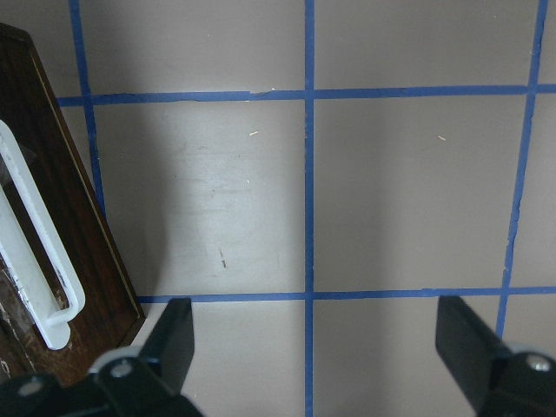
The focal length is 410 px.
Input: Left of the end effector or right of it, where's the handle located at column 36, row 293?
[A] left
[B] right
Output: [A] left
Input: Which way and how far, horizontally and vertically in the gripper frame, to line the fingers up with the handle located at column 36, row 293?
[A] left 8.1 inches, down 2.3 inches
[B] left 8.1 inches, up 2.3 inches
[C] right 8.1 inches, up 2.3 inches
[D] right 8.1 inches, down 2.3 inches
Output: [A] left 8.1 inches, down 2.3 inches
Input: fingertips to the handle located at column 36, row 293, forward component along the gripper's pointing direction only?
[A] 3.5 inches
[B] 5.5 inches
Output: [B] 5.5 inches
